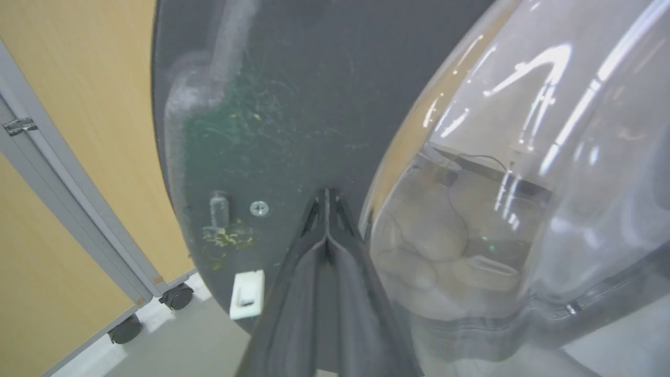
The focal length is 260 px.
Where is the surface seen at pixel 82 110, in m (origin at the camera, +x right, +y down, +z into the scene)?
(-0.355, -0.104, 0.348)

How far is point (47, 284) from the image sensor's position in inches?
16.50

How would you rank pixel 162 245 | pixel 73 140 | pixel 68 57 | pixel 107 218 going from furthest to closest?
pixel 162 245 → pixel 107 218 → pixel 73 140 → pixel 68 57

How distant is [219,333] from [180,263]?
18.9 cm

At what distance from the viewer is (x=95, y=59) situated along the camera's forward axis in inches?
12.97

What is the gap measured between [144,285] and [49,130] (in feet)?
1.244

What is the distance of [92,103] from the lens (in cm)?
35.2

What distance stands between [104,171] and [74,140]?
0.210ft

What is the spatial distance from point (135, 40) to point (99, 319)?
1.859 feet

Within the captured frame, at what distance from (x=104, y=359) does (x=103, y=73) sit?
0.624m

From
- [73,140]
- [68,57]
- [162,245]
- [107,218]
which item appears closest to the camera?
[68,57]

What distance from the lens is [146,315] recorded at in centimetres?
63.8

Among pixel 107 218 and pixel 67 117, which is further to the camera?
pixel 107 218

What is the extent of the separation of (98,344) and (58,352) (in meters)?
0.096

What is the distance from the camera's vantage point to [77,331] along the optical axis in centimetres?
49.7

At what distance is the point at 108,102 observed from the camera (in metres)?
0.363

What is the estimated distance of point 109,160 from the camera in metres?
0.400

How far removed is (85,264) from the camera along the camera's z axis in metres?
0.452

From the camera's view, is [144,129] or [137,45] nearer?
[137,45]

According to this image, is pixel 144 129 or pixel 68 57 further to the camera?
pixel 144 129

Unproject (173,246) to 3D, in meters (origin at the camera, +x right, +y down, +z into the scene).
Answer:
(-0.350, 0.140, 0.558)

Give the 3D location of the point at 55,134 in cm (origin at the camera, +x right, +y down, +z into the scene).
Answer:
(-38.9, -6.9, 33.9)

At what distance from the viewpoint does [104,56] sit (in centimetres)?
33.3
